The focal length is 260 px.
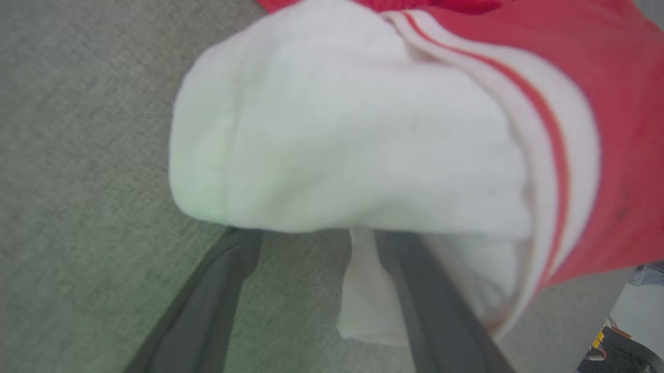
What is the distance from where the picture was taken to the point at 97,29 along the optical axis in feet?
0.243

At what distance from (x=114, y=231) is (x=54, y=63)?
0.180 feet

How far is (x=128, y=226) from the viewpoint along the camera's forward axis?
8.0 centimetres

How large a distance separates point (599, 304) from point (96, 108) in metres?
0.282

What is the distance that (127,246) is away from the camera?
0.080 meters

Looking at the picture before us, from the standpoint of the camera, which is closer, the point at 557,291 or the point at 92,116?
the point at 92,116

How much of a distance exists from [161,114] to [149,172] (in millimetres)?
19

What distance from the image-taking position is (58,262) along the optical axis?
0.076m

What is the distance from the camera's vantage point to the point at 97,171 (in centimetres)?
7.7

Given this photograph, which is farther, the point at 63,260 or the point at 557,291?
the point at 557,291

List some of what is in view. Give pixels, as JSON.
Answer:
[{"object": "white sleeve", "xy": [336, 130]}]

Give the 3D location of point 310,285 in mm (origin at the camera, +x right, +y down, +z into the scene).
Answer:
(-7, 40, 95)

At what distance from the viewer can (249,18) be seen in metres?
0.084

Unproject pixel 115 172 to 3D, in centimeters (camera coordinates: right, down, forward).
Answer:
(-6.7, -0.2, 7.8)

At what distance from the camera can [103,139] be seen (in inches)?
3.01

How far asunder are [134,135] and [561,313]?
22.3 centimetres

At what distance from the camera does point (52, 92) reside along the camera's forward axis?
0.073 metres
